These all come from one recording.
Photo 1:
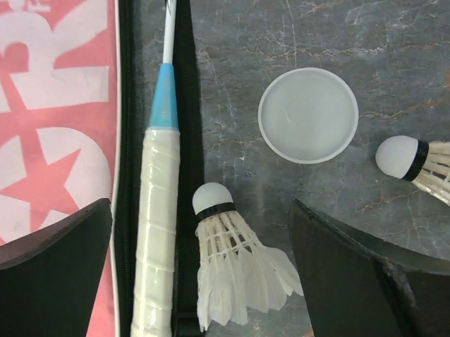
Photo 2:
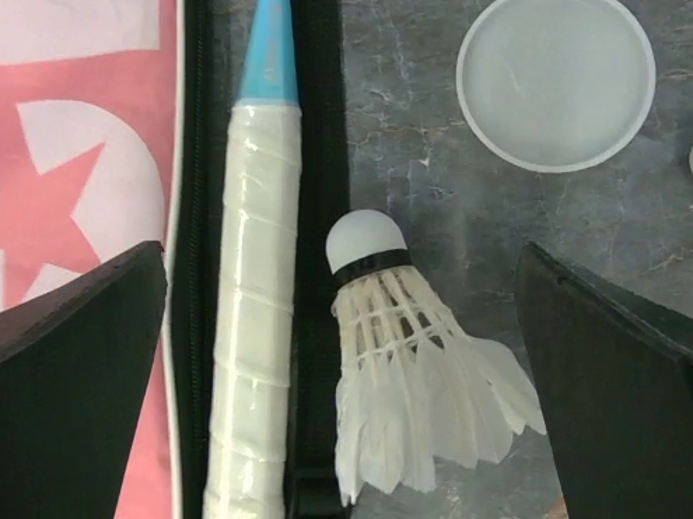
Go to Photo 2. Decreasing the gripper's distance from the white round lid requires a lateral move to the right.
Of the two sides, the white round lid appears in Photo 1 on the right.
